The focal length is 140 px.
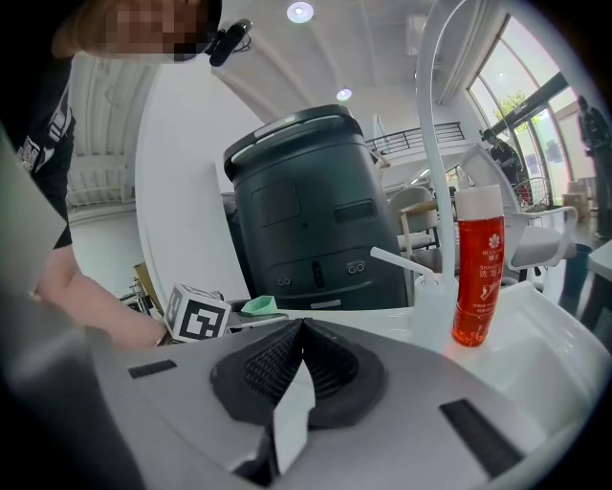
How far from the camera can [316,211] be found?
0.409 meters

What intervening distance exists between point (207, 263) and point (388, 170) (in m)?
6.389

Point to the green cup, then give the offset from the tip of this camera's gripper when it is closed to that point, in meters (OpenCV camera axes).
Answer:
[256,305], offset (-0.093, 0.067, 0.168)

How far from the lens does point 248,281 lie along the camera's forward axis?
1.676 feet

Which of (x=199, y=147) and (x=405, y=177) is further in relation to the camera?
(x=405, y=177)

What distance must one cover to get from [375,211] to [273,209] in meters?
0.306

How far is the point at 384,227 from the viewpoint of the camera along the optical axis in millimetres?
400

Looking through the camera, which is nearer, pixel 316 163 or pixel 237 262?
pixel 316 163

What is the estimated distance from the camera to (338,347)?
0.214ft

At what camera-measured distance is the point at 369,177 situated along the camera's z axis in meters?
0.391

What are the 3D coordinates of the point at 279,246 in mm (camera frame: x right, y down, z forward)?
(-83, -1, 451)

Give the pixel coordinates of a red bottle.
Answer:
(475,269)

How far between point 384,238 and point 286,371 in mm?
421

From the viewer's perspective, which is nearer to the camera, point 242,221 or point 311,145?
point 311,145

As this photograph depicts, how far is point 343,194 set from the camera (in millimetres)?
392

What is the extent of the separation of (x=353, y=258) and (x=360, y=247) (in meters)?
0.040

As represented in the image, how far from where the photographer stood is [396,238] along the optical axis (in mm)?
422

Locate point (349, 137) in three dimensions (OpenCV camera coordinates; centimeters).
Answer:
(13.5, -33.9, 37.7)

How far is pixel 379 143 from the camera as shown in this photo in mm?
4469
